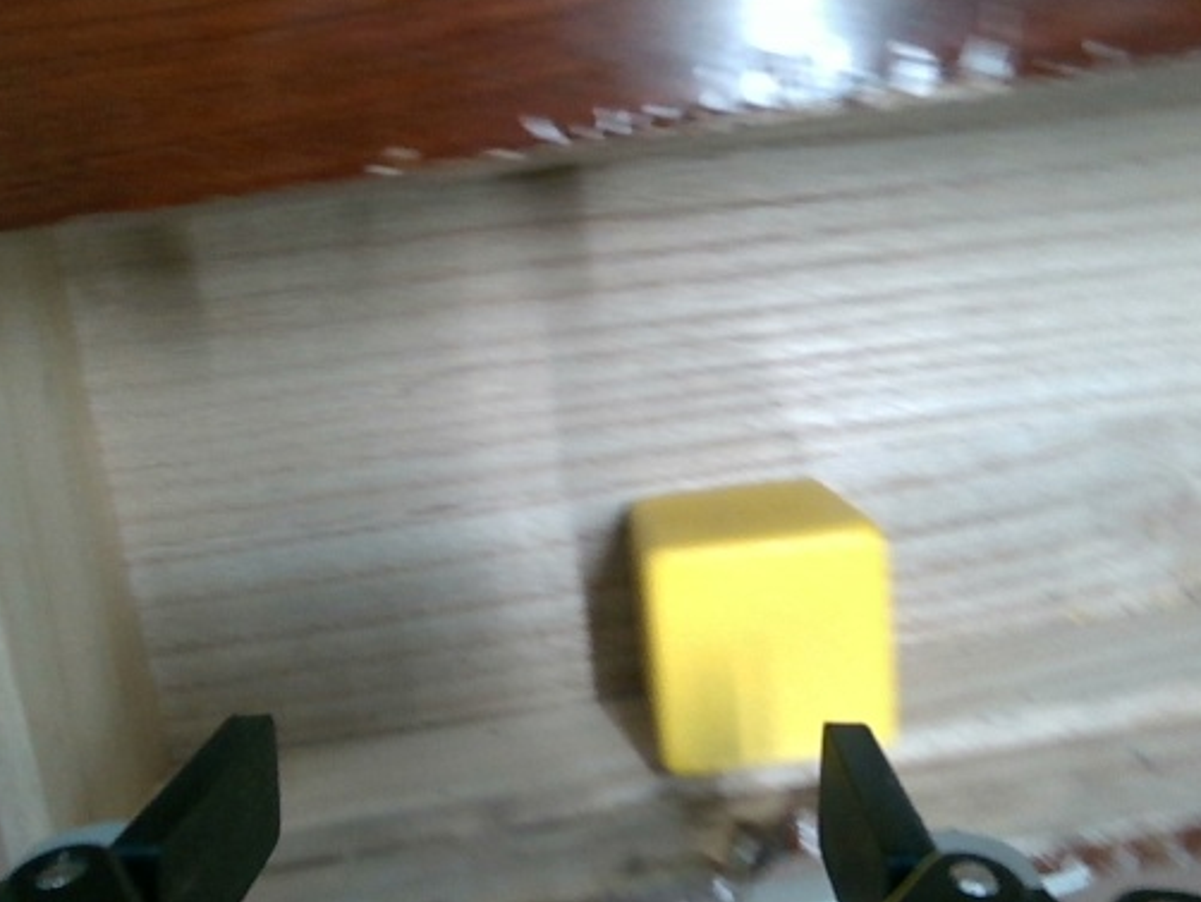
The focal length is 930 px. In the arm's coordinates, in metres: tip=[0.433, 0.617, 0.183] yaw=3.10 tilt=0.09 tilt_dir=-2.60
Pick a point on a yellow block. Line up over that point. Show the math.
Yellow block: pixel (764, 577)
Going straight down, the gripper lands at: (553, 627)
Error right in the image ≈ 0.043 m
Error up in the image ≈ 0.023 m
Image right, in the arm's axes = (cos(yaw), sin(yaw)) = (cos(3.10), sin(3.10)) = (-0.999, 0.042)
Image up, in the arm's axes = (-sin(yaw), cos(yaw)) = (-0.042, -0.999)
Move = error right × image right + error up × image up = 0.043 × (-0.999, 0.042) + 0.023 × (-0.042, -0.999) = (-0.044, -0.021) m
Target = tip + move = (0.433, 0.617) + (-0.044, -0.021) = (0.389, 0.596) m
Length of the move = √((-0.044)² + (-0.021)²) = 0.049 m
Already lined up (within 0.02 m)? 0.049 ≥ 0.02, so no
